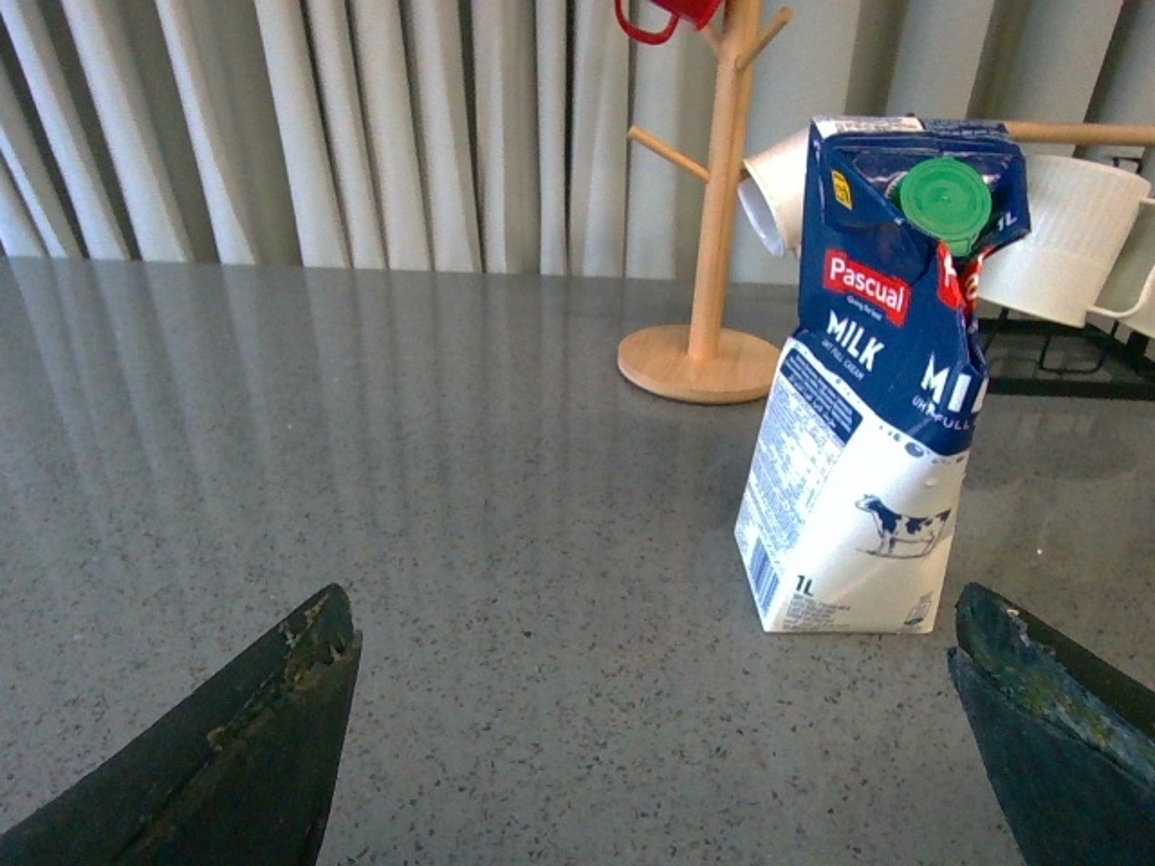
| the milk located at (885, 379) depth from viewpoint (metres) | 0.245 |
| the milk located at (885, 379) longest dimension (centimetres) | 19.3 |
